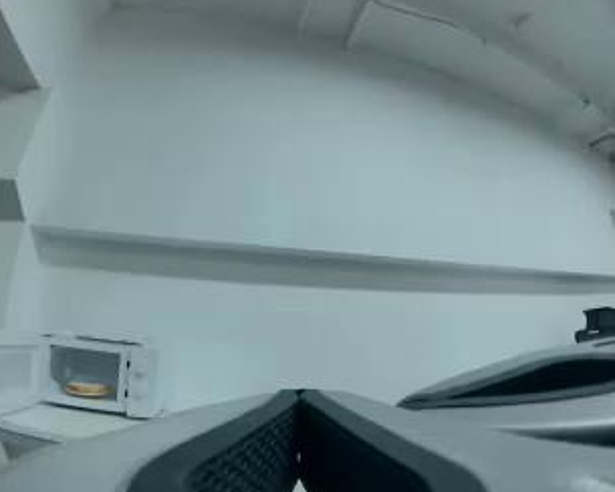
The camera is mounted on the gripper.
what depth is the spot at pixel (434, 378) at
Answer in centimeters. Around 160.6 cm
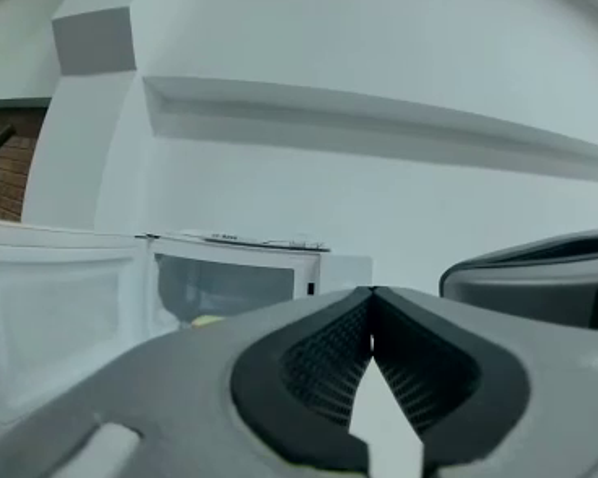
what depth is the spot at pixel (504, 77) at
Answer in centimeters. Around 61.4 cm
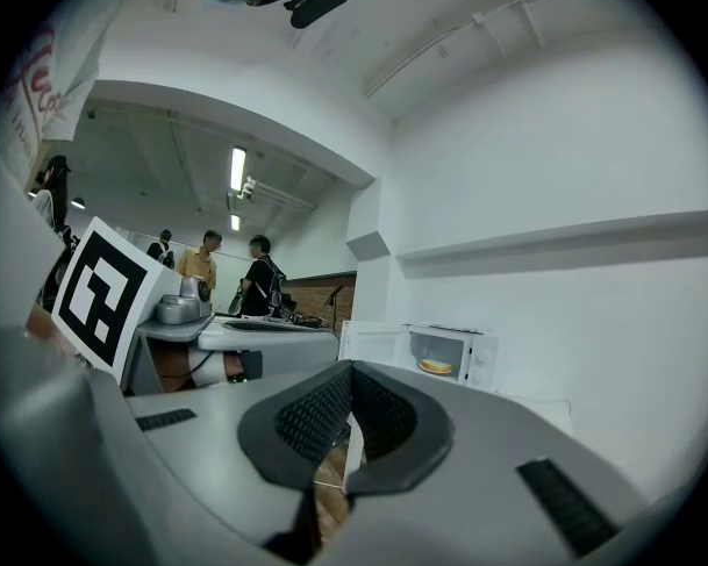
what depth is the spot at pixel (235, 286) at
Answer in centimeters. Around 504.3 cm
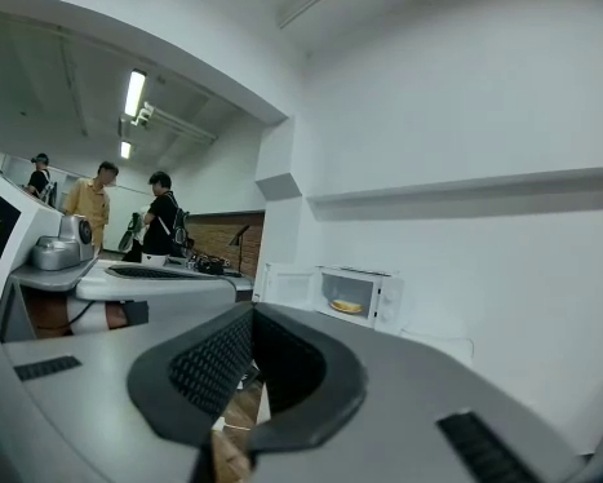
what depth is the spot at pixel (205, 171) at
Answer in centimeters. Around 296.5 cm
